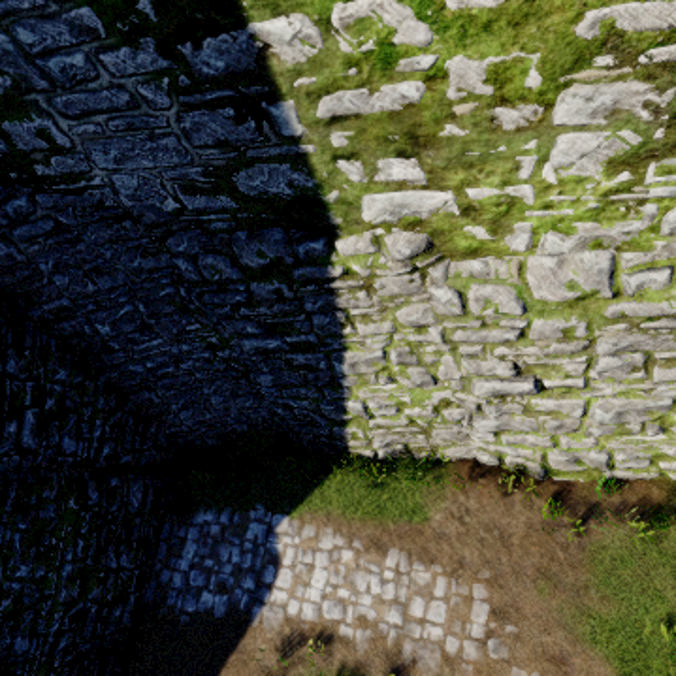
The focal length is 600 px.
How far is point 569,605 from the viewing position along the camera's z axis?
9.95m

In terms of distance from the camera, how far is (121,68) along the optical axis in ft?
18.4

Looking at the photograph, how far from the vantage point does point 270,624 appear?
10842 millimetres

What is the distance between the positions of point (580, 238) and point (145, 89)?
4.86 metres

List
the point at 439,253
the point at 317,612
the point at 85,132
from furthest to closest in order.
the point at 317,612 → the point at 439,253 → the point at 85,132

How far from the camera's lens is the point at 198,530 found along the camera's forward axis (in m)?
12.0

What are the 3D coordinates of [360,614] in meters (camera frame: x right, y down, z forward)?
(0.34, 4.83, 10.58)

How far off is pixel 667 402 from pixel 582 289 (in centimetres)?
266

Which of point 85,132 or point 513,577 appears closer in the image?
point 85,132

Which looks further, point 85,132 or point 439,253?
point 439,253

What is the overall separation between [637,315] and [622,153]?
7.79ft

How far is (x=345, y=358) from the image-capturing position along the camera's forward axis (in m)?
9.50

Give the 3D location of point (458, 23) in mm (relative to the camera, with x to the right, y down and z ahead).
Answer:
(895, -2418, 4806)

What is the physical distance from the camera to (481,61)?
508 cm

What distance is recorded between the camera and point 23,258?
8508 mm

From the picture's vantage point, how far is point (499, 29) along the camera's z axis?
15.8ft

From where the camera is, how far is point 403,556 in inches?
427

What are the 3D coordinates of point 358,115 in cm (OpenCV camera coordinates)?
(16, -209, 577)

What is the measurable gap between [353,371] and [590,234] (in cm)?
411

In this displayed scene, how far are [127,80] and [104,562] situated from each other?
8634 millimetres

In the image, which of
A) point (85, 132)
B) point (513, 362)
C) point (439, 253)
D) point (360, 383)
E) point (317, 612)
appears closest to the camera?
point (85, 132)

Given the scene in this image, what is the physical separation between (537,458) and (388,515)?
2.79 metres
